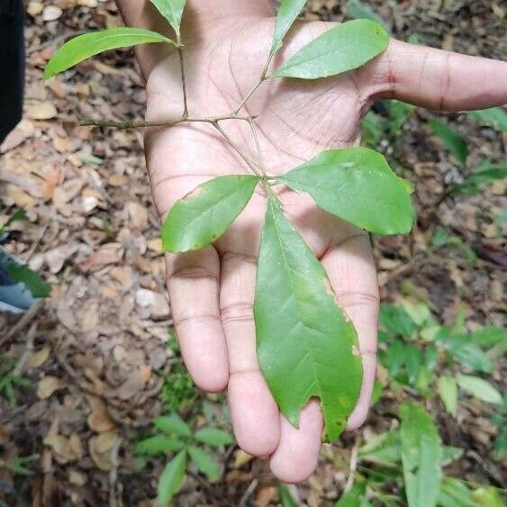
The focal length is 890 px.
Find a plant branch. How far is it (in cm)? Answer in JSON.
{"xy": [157, 123], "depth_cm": 37.1}
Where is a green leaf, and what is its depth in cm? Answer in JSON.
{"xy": [303, 330], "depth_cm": 32.4}
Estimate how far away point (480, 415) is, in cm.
52.6
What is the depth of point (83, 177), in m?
0.543
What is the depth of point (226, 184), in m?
0.337
